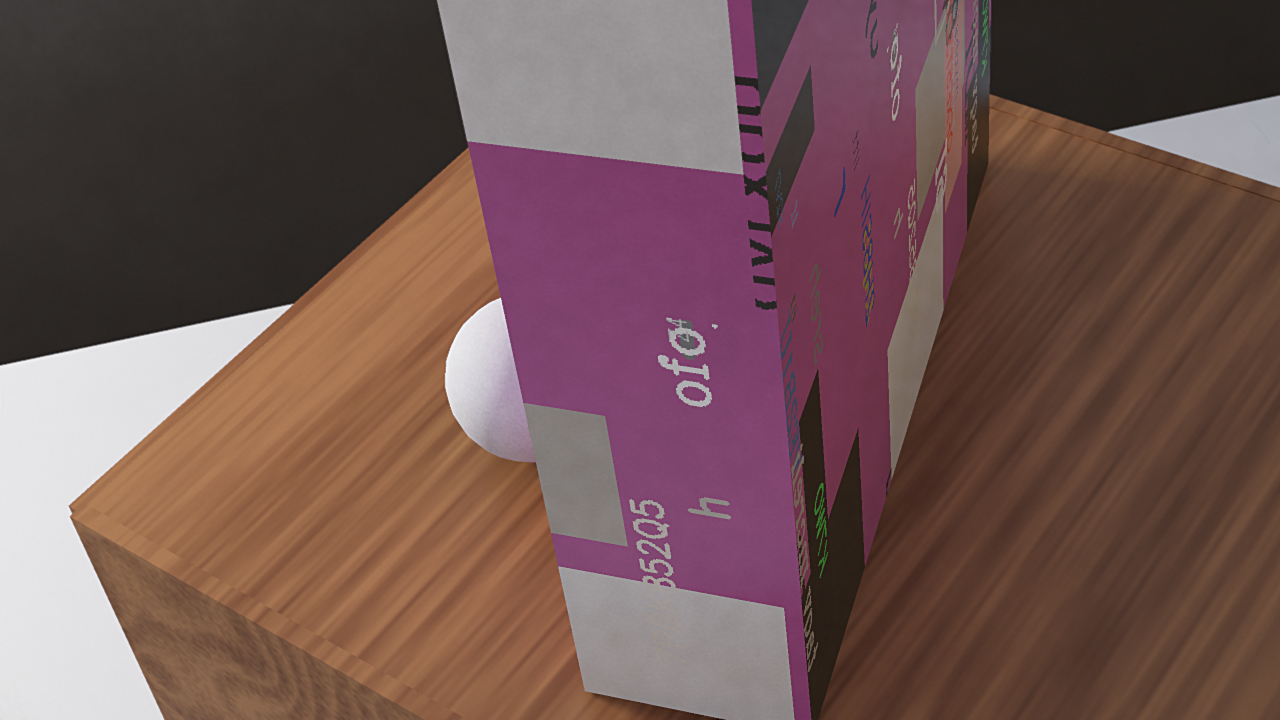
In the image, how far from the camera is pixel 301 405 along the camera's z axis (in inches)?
21.46

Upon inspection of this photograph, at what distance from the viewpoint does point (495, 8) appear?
33.1 centimetres

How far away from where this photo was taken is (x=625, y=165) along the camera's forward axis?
1.136 ft

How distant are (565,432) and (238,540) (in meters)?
0.144

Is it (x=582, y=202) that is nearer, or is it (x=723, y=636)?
(x=582, y=202)

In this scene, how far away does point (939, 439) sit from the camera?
0.512 metres

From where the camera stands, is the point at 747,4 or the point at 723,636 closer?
the point at 747,4

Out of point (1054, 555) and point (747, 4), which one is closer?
point (747, 4)

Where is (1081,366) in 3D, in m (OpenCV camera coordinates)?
(0.114, 0.002, 0.524)

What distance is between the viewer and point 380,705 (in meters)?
0.478

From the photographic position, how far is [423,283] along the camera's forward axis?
0.575 m

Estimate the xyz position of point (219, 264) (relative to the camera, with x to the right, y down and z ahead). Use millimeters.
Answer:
(-261, -59, 1259)

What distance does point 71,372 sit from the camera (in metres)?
1.008

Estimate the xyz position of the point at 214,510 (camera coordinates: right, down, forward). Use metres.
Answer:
(-0.109, 0.039, 0.521)

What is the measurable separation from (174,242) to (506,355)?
0.793 m

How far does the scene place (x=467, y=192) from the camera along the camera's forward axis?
0.602 metres

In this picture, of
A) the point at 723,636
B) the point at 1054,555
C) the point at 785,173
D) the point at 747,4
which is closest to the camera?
the point at 747,4

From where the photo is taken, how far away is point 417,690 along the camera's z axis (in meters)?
0.473

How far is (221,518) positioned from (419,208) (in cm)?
12.4

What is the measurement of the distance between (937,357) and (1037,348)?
0.026 meters

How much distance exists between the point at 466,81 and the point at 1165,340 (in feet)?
0.824

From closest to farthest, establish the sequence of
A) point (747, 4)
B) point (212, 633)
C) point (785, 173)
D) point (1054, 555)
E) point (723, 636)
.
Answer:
1. point (747, 4)
2. point (785, 173)
3. point (723, 636)
4. point (1054, 555)
5. point (212, 633)

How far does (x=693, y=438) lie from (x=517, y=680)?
10.8 centimetres
